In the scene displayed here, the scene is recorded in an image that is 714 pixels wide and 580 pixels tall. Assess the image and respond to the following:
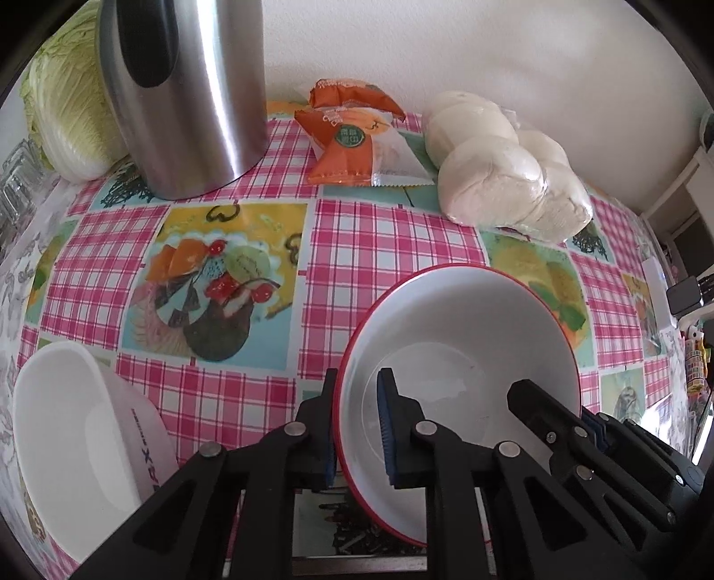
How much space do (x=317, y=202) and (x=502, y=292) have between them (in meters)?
0.136

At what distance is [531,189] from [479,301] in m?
0.102

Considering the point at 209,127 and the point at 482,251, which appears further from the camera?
the point at 482,251

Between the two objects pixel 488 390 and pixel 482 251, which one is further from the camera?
pixel 482 251

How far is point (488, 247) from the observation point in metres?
0.189

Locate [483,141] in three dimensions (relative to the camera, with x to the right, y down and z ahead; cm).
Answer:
(8.4, -10.9, 14.2)

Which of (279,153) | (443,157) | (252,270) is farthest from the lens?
(279,153)

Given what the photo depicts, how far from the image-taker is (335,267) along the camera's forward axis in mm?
166

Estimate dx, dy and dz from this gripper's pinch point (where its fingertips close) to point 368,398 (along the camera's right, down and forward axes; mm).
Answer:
(7, 14, 10)

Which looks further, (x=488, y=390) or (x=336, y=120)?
(x=336, y=120)

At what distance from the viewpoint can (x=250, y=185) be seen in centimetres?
18.8

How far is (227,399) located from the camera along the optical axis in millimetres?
130

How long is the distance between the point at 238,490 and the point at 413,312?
4.01 inches

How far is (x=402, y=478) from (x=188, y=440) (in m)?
0.121

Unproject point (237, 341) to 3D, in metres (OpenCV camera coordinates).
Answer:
(-0.066, 0.019, 0.142)

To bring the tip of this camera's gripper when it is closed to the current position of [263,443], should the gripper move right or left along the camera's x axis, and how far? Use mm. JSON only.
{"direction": "left", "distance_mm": 27}

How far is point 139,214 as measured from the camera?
16.6 cm

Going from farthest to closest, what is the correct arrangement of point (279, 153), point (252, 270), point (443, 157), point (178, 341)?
point (279, 153), point (443, 157), point (252, 270), point (178, 341)

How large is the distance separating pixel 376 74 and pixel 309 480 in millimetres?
378

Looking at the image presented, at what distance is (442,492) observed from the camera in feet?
0.169

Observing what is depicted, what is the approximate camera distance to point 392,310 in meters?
0.110

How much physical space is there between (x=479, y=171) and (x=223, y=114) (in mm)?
175

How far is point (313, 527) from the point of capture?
0.110 m

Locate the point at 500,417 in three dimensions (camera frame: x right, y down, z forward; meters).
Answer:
(0.083, 0.064, 0.133)

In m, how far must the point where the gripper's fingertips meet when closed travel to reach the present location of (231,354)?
0.069

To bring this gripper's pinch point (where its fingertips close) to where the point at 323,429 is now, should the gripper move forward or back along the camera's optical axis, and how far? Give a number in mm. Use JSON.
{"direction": "back", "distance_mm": 51}

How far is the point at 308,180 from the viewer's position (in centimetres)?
16.5
